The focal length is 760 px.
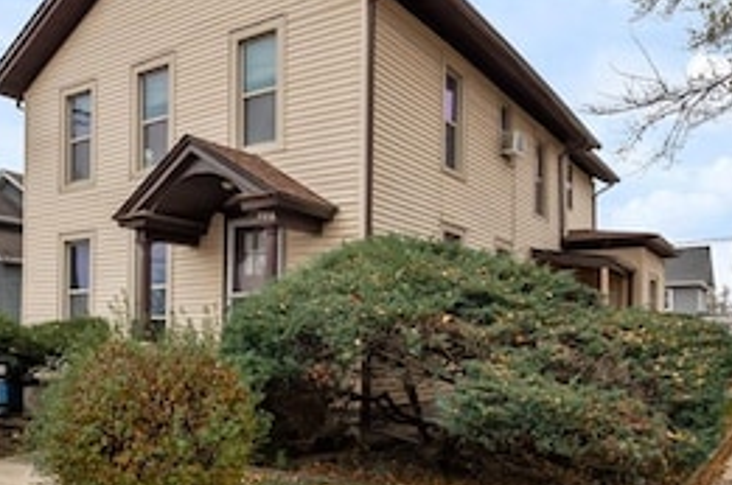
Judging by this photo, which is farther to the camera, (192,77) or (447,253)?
(192,77)

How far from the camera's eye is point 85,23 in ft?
45.1

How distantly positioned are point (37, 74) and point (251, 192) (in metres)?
7.01

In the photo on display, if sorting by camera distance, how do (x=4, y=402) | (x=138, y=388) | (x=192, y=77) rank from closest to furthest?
(x=138, y=388) → (x=4, y=402) → (x=192, y=77)

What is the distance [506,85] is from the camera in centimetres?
1497

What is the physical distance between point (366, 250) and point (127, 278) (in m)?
5.91

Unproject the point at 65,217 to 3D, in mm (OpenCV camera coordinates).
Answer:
(-5485, -442, 13290)

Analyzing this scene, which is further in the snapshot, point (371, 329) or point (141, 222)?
point (141, 222)

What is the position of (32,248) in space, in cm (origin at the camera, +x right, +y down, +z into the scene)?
(-635, 11, 1369)

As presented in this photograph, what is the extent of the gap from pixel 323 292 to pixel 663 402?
2.95 meters

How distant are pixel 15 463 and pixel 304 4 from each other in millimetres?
7294

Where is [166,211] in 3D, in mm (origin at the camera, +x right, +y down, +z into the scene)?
(-3004, -430, 11092)

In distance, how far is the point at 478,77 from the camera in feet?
46.0

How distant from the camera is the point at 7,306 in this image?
2602 cm

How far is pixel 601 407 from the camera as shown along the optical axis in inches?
221

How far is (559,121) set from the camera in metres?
17.2

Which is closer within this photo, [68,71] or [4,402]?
[4,402]

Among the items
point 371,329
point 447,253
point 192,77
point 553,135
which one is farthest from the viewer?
point 553,135

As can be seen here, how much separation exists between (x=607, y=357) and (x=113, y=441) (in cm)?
406

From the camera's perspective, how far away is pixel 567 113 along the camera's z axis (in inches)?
662

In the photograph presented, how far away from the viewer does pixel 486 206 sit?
1422 cm

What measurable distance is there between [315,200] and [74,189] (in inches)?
215

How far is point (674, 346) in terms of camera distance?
674cm
